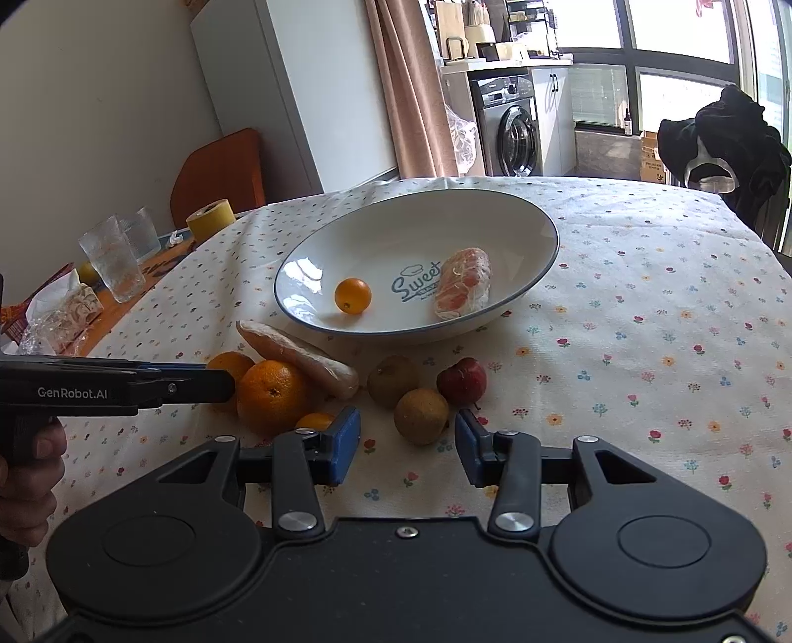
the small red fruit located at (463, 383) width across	0.9 in
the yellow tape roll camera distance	20.2 in
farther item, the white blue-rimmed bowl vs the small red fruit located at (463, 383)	the white blue-rimmed bowl
